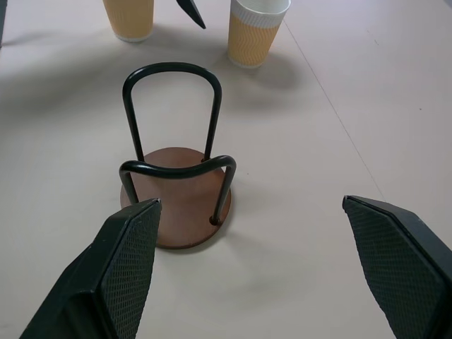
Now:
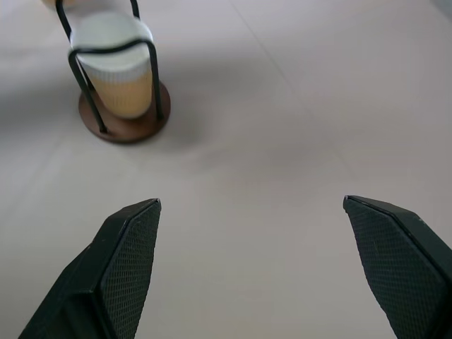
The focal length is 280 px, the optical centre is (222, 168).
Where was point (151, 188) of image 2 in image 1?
[186, 290]
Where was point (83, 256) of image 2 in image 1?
on the gripper
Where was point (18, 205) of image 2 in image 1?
[30, 281]
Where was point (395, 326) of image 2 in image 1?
on the gripper
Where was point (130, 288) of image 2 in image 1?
on the gripper
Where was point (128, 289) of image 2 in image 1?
on the gripper
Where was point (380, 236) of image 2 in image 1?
on the gripper
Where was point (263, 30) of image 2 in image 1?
[341, 111]
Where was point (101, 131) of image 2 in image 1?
hidden
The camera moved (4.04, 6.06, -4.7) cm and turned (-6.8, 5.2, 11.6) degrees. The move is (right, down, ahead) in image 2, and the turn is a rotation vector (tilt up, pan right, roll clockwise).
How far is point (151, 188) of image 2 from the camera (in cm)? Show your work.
Match in image 1: (186, 290)
Lens distortion: small
With the camera's turn undone = (186, 290) rotated by (6.8, -5.2, -11.6) degrees = (183, 261)
Shift in y = 261 - 188 = 73 px
Pixels from centre = 261 - 168 = 93 px
Depth = (focal length * move down - pixels from centre * move ahead) / shift = (280 * 6.06 - 93 * (-4.7)) / 73 = (1696.8 - (-437.1)) / 73 = 2133.9 / 73 = 29.2 cm
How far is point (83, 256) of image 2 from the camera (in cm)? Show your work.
Match in image 1: it moves with the camera, so can't triangulate
Depth ≈ 6.6 cm
